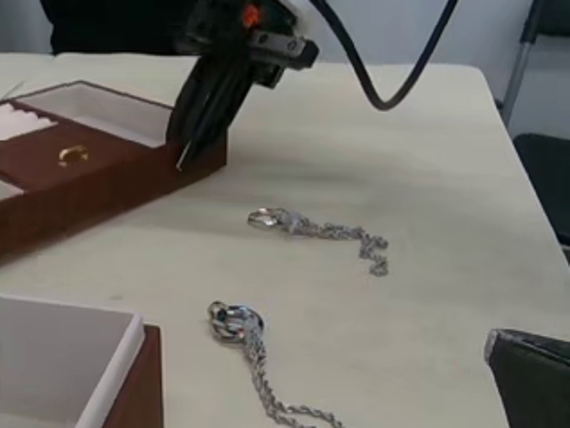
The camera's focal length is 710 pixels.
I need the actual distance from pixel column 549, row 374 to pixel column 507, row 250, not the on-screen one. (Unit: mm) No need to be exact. 315
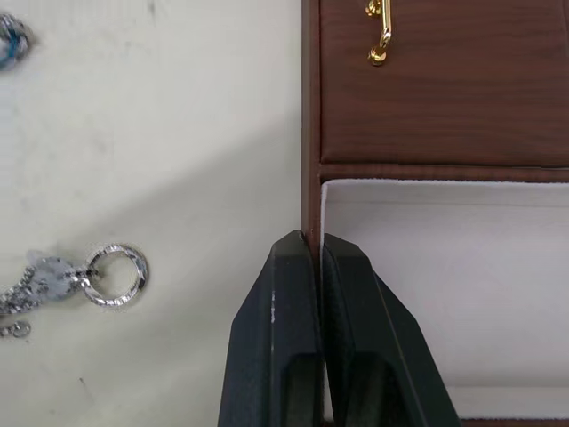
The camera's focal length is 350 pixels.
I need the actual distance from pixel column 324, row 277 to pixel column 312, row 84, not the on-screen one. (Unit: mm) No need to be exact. 50
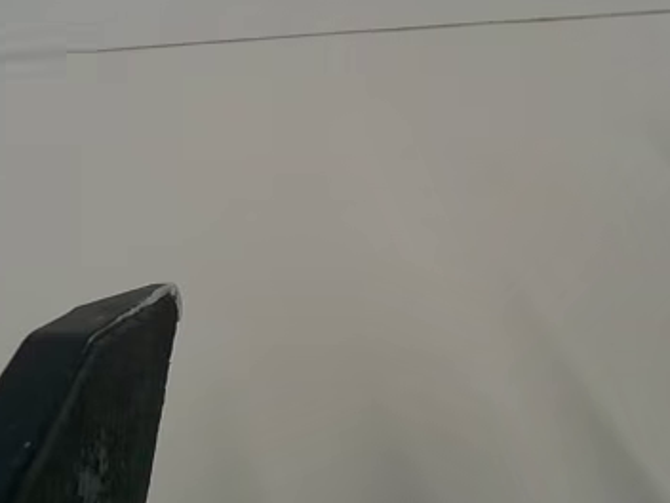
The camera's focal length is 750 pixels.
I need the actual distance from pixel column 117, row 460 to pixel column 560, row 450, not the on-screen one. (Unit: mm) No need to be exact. 105
